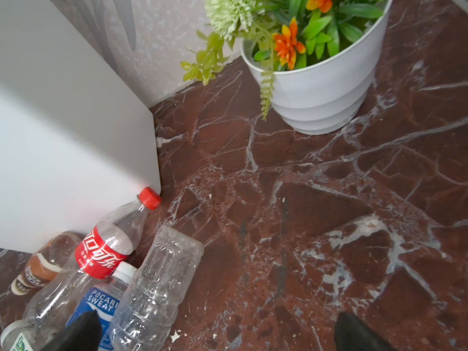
[request] To centre the pot near column 318, row 95 in the photo, should the camera be panned left or right?
[reply] Right
[request] Would a gripper entering from the right border of the photo reach the brown bottle near column 47, row 260 sooner than one entering from the left border?
[reply] No
[request] In the camera's view, which direction should the gripper travel to get farther from the brown bottle near column 47, row 260, left or right?
[reply] Right
